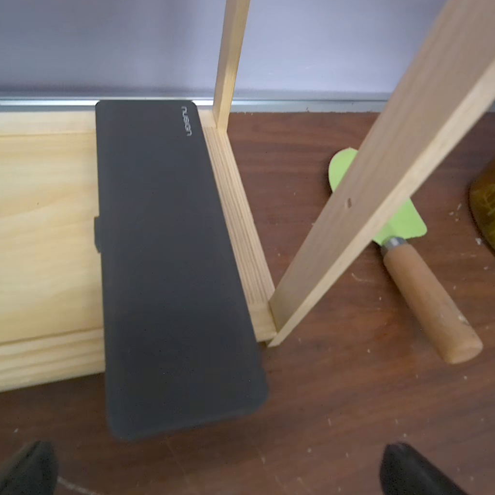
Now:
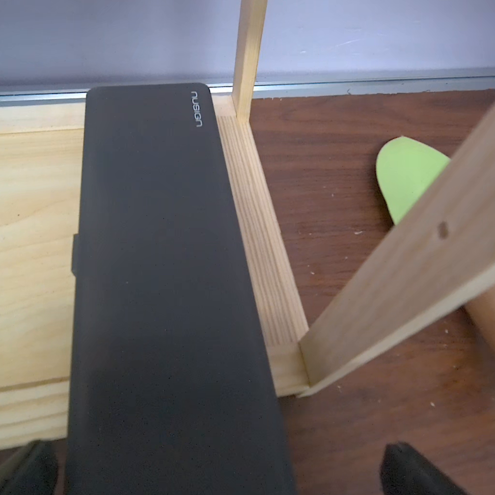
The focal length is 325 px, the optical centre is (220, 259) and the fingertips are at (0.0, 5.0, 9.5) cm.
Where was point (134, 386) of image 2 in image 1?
[152, 327]
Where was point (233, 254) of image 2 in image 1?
[219, 233]
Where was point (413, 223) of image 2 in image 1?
[340, 201]
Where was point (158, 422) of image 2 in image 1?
[171, 351]
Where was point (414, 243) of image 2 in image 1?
[341, 214]
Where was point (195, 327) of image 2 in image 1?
[194, 285]
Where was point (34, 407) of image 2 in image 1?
[67, 349]
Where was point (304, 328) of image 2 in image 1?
[272, 290]
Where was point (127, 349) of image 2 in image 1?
[144, 302]
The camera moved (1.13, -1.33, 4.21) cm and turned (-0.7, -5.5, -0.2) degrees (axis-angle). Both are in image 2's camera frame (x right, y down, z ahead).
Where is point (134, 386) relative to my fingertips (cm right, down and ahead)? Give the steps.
In image 1: (152, 327)
Lens distortion: small
Corrected for the turn = (152, 327) rotated by (0.7, 5.5, 0.2) degrees = (184, 322)
Disparity in y = 322 - 386 = -64 px
Pixels from centre = 322 - 259 = 63 px
Depth = (focal length * move down - pixels from centre * move ahead) / disparity = (325 * (-1.33) - 63 * 4.21) / (-64) = (-432.25 - 265.23) / (-64) = -697.48 / (-64) = 10.9 cm
Right of the camera ≈ -2.9 cm
Down from the camera ≈ 4.0 cm
Offset = (right, down, depth) - fingertips = (-2.9, 4.0, 10.9) - (0.0, 5.0, 9.5) = (-2.9, -1.0, 1.4) cm
Would closing now pinch that exact spot? no
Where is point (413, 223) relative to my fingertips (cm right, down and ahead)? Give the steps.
In image 1: (340, 201)
Lens distortion: small
Corrected for the turn = (340, 201) rotated by (0.7, 5.5, 0.2) degrees = (377, 195)
Disparity in x = 377 - 413 = -36 px
Pixels from centre = 377 - 220 = 157 px
Depth = (focal length * move right - pixels from centre * move ahead) / disparity = (325 * 1.13 - 157 * 4.21) / (-36) = (367.25 - 660.97) / (-36) = -293.72 / (-36) = 8.2 cm
Right of the camera = (x - centre x) * depth / focal length = (413 - 220) * 8.2 / 325 = 4.9 cm
Down from the camera = (y - centre y) * depth / focal length = (223 - 259) * 8.2 / 325 = -0.9 cm
Offset = (right, down, depth) - fingertips = (4.9, -0.9, 8.2) - (0.0, 5.0, 9.5) = (4.9, -5.9, -1.3) cm
Would closing now pinch that exact spot? no
